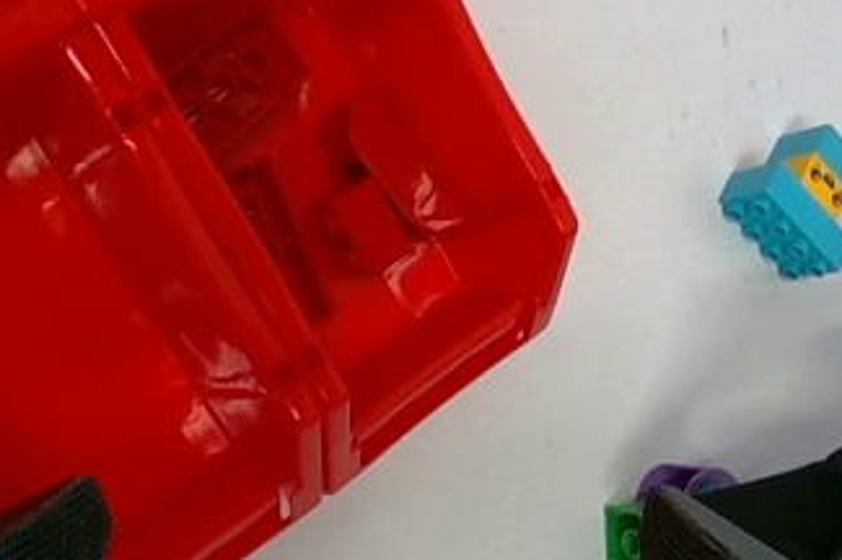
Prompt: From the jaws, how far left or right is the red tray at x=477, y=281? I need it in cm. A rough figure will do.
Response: right: 3 cm

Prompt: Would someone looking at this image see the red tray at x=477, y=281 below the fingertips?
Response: no

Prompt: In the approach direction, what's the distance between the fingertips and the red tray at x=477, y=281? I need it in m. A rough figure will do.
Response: 0.22 m

